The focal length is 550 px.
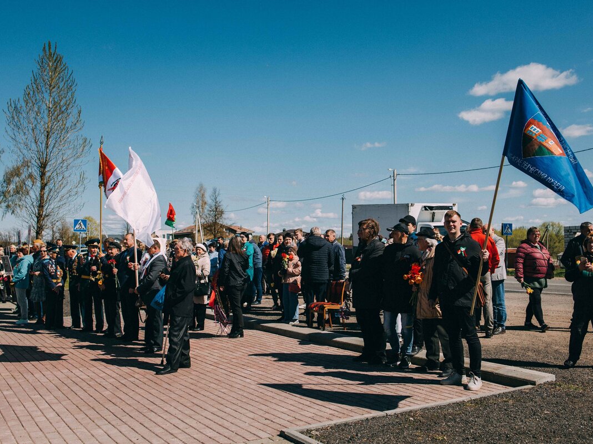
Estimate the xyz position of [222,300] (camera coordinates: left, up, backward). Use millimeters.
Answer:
(1516, -1603, -11318)

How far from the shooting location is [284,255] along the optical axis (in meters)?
11.7

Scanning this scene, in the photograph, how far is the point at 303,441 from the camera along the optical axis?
15.2 feet

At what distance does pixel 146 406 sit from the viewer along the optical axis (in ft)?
19.6

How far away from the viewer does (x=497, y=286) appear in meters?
9.74

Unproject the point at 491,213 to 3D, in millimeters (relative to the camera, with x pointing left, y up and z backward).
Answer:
(-2045, 93, -5741)

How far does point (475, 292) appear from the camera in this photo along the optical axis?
6117 millimetres

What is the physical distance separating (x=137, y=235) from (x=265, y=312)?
5638 millimetres

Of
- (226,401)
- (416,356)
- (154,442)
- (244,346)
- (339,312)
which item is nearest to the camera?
(154,442)

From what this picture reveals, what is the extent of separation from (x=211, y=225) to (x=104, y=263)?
151 feet

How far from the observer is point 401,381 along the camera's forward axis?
6829mm

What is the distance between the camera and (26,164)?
26158 mm

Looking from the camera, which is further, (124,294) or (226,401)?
(124,294)

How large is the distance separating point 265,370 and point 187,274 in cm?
173

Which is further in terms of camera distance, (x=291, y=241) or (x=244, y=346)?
(x=291, y=241)

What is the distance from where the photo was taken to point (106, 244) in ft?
36.8

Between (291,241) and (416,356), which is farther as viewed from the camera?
(291,241)

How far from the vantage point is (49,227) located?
90.4ft

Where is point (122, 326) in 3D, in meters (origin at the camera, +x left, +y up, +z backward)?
(3.98, -2.39, -12.68)

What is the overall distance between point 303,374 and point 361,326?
3.85 feet

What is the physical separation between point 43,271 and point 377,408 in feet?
30.9

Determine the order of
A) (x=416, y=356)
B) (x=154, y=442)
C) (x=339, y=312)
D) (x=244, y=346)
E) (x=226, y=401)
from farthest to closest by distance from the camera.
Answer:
(x=339, y=312) > (x=244, y=346) > (x=416, y=356) > (x=226, y=401) > (x=154, y=442)

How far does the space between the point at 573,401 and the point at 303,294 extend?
6.32m
